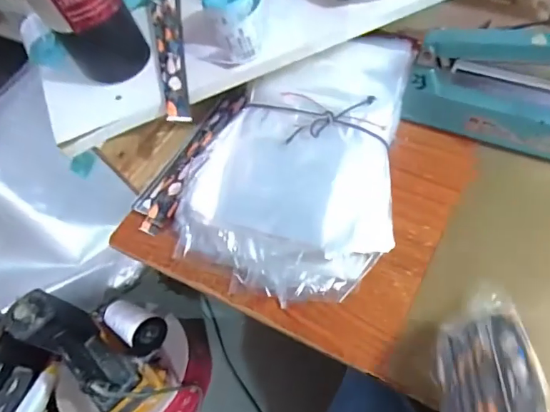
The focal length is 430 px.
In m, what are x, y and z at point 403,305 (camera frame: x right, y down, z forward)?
(0.146, 0.113, 0.469)

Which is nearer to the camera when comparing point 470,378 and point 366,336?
point 470,378

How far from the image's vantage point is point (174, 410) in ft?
2.95

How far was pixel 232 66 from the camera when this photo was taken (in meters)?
0.54

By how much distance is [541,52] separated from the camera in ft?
1.45

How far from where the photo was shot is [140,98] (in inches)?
21.86

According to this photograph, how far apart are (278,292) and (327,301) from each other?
0.06 m

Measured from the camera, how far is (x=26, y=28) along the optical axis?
0.59 meters

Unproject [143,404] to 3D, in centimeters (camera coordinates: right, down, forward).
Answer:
(-22.4, 35.2, 81.8)

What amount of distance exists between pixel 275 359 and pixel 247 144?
0.59 metres

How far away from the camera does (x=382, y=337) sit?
45.3 cm

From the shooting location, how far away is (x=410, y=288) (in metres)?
0.47

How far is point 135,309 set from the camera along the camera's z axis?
2.741 ft

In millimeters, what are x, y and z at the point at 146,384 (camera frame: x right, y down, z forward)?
(-211, 308, 795)

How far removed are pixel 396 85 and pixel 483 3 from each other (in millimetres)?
191

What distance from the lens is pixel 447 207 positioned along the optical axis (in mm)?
520

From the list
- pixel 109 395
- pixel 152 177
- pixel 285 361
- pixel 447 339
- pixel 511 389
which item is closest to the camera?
pixel 511 389

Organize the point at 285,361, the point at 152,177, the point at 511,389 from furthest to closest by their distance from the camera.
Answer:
the point at 285,361
the point at 152,177
the point at 511,389

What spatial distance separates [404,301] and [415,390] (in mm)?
96

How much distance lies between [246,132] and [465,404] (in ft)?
1.27

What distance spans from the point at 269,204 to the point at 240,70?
16.8 cm

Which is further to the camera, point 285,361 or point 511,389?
point 285,361

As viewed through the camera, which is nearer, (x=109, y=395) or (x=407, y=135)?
(x=407, y=135)
